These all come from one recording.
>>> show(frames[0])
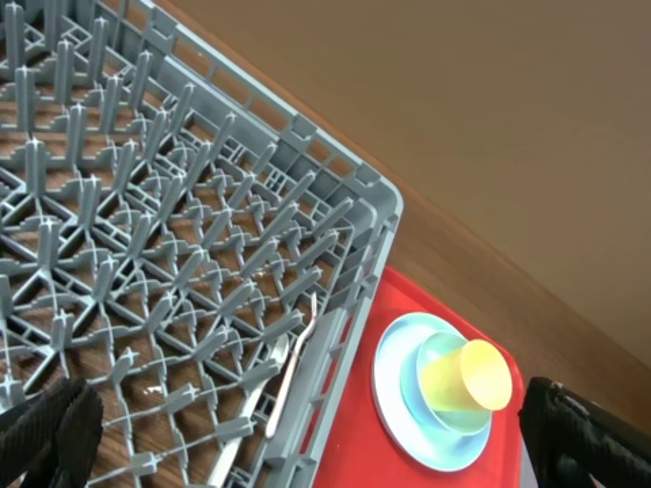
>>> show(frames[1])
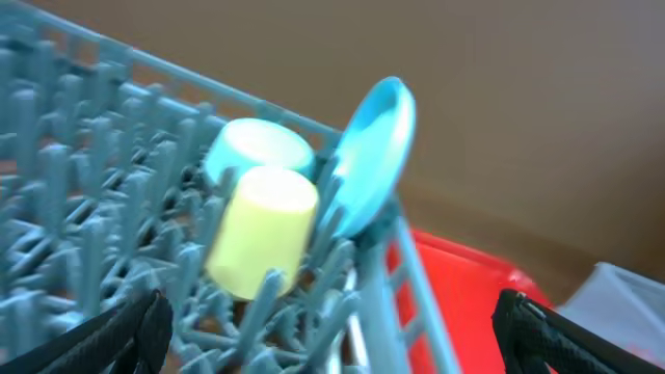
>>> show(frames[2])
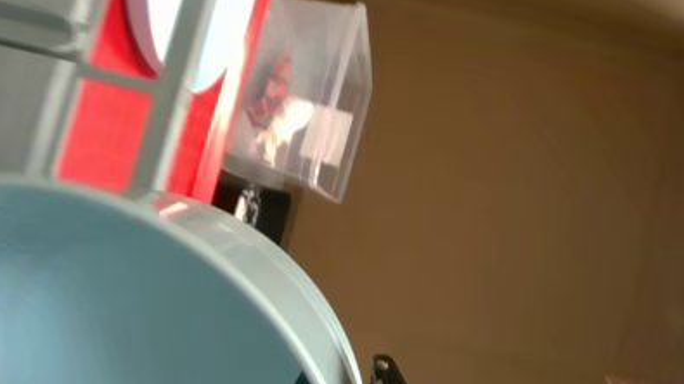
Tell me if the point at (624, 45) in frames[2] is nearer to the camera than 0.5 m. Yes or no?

no

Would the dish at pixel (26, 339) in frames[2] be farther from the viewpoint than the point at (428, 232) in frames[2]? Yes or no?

no

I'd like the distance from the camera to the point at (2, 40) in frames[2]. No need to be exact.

0.14 m

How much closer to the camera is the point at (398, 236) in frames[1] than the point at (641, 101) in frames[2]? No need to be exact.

0.73 m

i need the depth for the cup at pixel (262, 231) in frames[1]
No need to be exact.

0.23 m

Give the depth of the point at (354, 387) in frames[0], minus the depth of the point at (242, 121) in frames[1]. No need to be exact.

0.14 m

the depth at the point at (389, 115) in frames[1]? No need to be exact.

0.36 m

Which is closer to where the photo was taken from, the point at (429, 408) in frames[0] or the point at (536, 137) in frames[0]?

the point at (429, 408) in frames[0]

